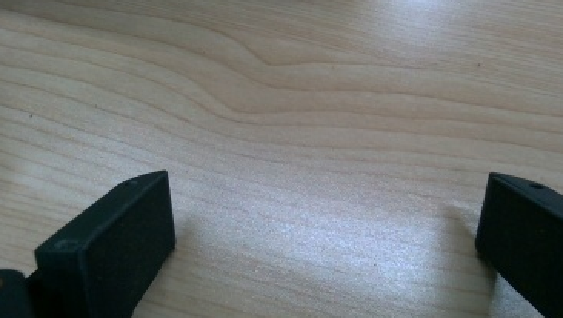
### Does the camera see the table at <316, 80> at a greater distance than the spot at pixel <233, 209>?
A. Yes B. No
A.

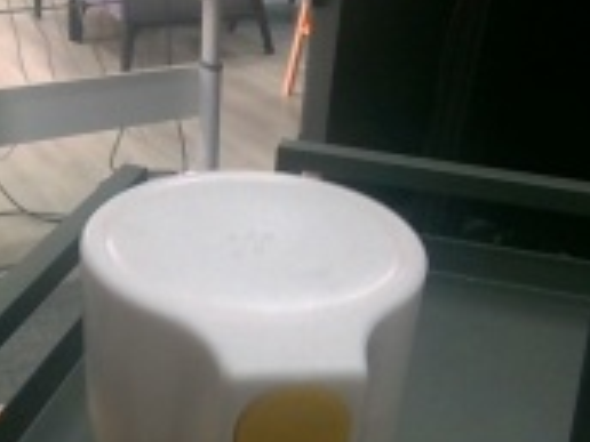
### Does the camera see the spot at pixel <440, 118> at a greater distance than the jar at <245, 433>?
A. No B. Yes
B.

